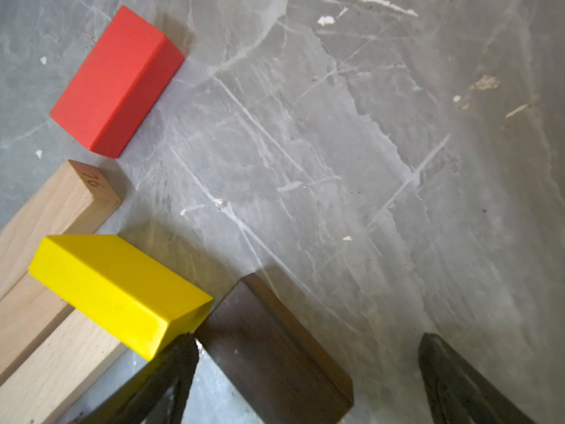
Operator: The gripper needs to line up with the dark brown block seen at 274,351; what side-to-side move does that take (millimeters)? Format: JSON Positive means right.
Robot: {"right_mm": -10}
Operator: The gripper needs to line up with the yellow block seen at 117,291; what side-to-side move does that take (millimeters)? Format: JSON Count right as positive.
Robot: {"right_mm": -65}
